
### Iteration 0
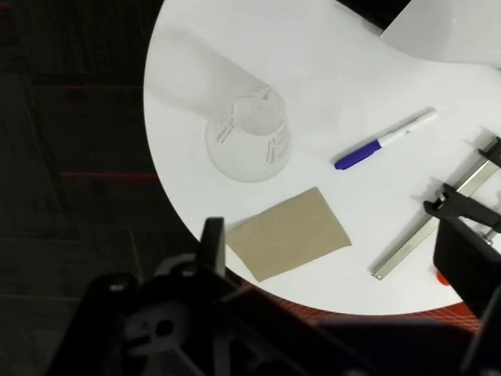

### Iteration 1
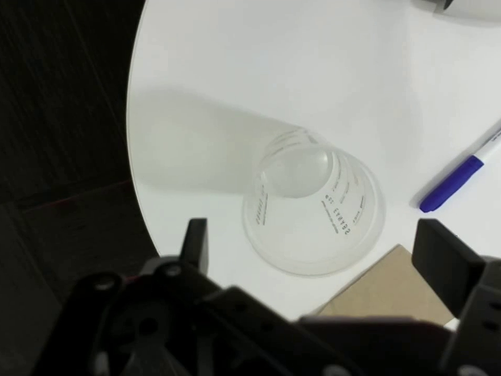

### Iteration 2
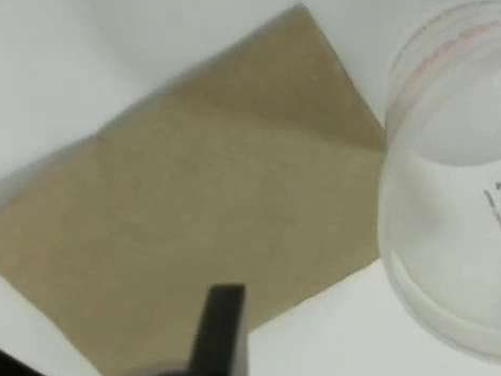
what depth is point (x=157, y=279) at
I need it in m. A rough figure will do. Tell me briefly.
The camera sees point (x=157, y=279) at a depth of 0.33 m.
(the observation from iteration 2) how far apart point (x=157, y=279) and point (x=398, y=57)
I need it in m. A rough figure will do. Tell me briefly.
Going straight from point (x=157, y=279) to point (x=398, y=57) covers 0.14 m.
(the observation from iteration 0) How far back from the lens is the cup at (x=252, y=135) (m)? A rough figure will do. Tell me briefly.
The cup at (x=252, y=135) has a depth from the camera of 0.50 m.
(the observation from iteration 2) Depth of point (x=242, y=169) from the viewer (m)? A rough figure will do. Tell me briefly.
The camera is separated from point (x=242, y=169) by 0.31 m.
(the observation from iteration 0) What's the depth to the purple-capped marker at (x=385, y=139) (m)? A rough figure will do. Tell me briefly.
From where the picture was taken, the purple-capped marker at (x=385, y=139) is about 0.49 m away.
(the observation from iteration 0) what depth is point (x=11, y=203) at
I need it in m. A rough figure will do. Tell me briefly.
The camera is separated from point (x=11, y=203) by 1.46 m.
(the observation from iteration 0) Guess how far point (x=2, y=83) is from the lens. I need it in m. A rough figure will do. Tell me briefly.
Seen from the camera, point (x=2, y=83) lies at a depth of 1.25 m.
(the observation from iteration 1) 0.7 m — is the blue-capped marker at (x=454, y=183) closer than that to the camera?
Yes
